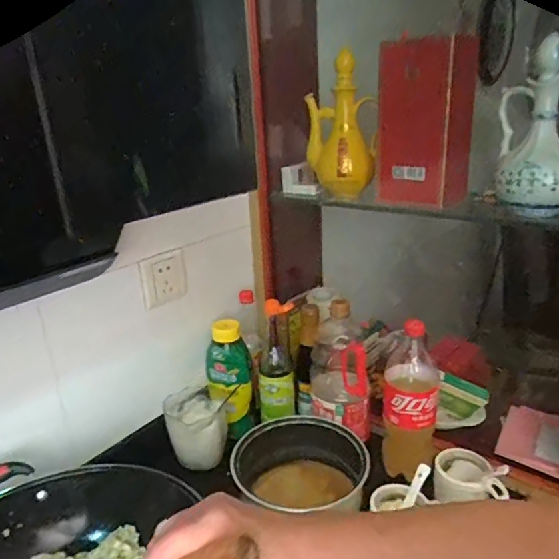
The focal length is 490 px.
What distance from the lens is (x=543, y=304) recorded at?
104.2 cm

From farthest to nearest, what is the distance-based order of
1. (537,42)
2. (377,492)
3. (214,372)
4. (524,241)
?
(214,372), (524,241), (377,492), (537,42)

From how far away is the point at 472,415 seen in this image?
3.042 ft

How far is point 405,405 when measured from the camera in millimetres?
798

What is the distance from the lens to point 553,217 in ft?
2.38

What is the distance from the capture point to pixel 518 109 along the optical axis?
705 mm

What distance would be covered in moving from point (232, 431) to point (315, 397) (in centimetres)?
18.7

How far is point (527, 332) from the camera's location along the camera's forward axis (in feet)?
3.83

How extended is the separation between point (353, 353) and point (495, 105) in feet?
1.50

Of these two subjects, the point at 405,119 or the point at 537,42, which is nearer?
the point at 537,42

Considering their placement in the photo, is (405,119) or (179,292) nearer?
(405,119)

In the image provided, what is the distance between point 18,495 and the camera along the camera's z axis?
638 mm

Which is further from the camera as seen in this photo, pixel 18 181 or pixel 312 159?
pixel 312 159

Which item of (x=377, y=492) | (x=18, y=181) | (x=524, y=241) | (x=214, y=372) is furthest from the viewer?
(x=214, y=372)

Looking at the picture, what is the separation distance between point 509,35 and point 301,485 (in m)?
0.78

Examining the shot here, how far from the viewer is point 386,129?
2.704 feet

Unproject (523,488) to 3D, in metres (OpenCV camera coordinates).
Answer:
(0.408, 0.350, 0.820)

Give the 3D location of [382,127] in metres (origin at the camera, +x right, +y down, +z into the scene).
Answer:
(0.174, -0.257, 0.829)

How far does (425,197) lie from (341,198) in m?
0.20

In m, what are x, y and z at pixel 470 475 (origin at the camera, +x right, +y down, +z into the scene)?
(0.313, 0.321, 0.802)

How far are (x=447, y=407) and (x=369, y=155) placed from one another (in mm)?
498

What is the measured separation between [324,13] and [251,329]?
682mm

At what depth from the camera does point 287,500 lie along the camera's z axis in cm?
87.5
